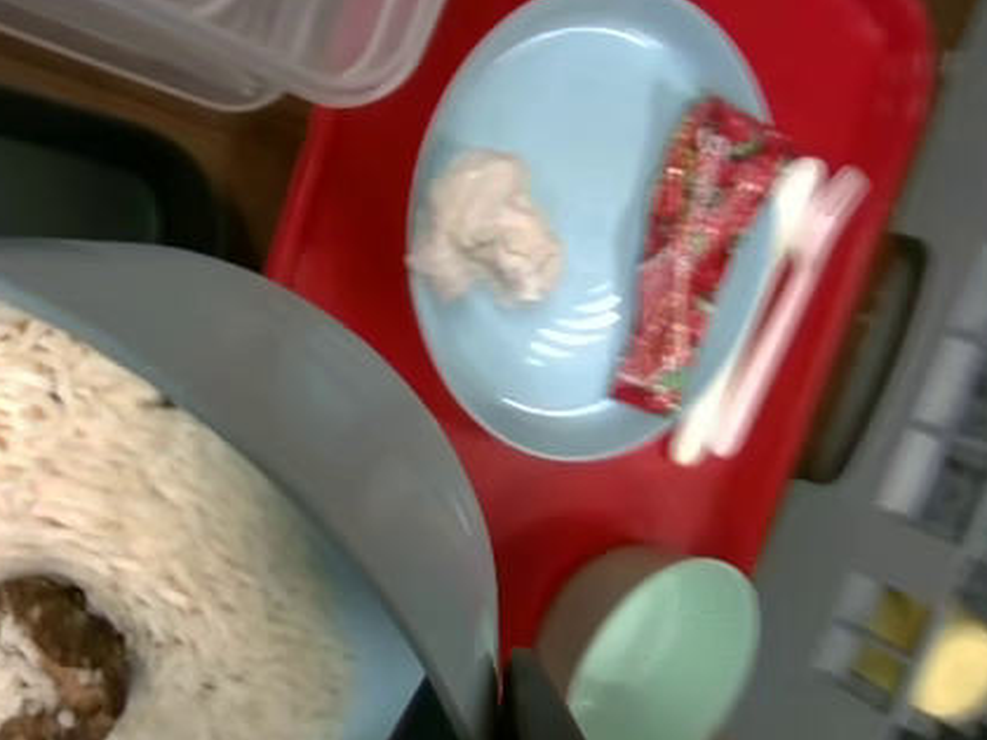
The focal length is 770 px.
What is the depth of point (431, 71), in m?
0.27
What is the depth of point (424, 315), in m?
0.27
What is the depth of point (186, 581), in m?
0.11
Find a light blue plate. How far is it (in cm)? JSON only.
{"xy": [574, 88], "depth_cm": 29.5}
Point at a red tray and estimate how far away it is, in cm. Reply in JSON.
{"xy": [835, 45], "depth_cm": 36.9}
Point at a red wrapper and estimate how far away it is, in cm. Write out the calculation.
Position in the image: (724, 151)
Endpoints: (620, 401), (742, 113)
Size in the image = √((742 − 620)² + (401 − 113)²) = 313 px
Actual size ≈ 13.2 cm
Depth = focal length × actual size ÷ size in the image = 770 × 13.2 ÷ 313 = 32.5 cm
